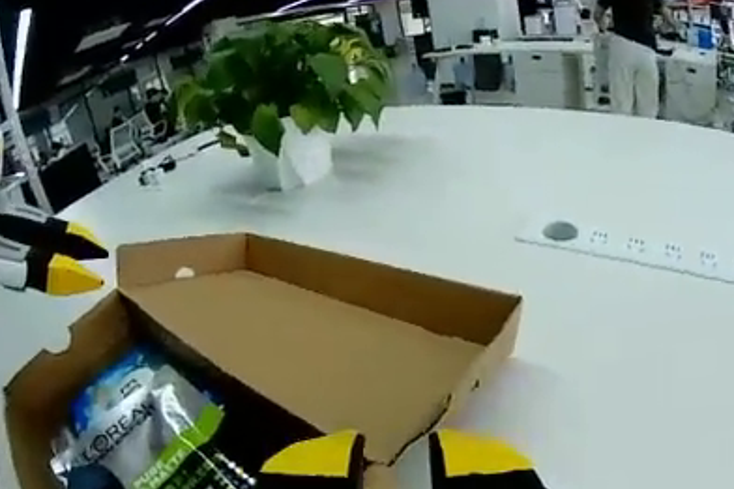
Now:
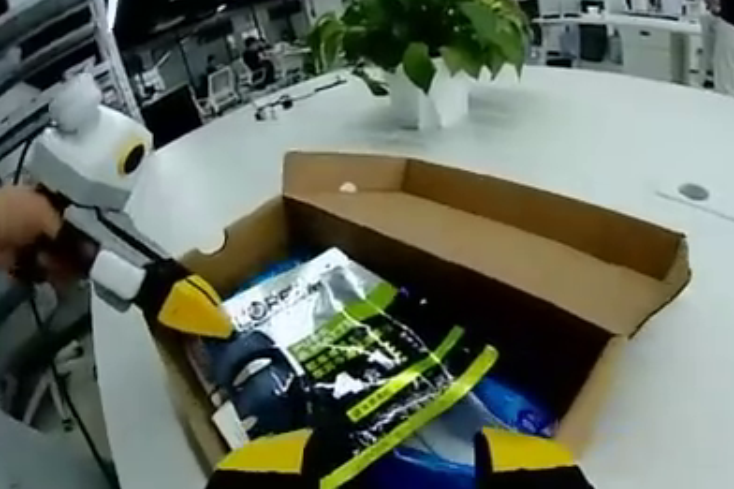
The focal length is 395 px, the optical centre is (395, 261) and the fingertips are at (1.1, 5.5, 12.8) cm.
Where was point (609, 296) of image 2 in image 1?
[412, 391]
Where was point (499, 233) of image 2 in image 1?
[336, 315]
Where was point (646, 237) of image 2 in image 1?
[481, 303]
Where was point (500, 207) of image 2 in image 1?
[340, 284]
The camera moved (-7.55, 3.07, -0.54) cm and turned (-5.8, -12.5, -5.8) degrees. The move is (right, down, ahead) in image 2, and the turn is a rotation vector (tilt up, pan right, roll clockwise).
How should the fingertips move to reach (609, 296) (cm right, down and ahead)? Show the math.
Match in image 1: (412, 391)
Lens distortion: too large to triangulate
Depth ~ 19.2 cm
Right of the camera ~ 11.6 cm
Down from the camera ~ 1.9 cm
Offset = (right, down, depth) - fingertips = (11.6, 1.9, 19.2) - (1.1, 5.5, 12.8) = (10.5, -3.6, 6.4) cm
Between the fingers? no
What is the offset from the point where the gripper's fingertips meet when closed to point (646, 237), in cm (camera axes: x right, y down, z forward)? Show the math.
Match in image 1: (481, 303)
Lens distortion: too large to triangulate
Depth ~ 25.3 cm
Right of the camera ~ 18.9 cm
Down from the camera ~ -1.8 cm
Offset = (right, down, depth) - fingertips = (18.9, -1.8, 25.3) - (1.1, 5.5, 12.8) = (17.8, -7.3, 12.5) cm
Between the fingers? no
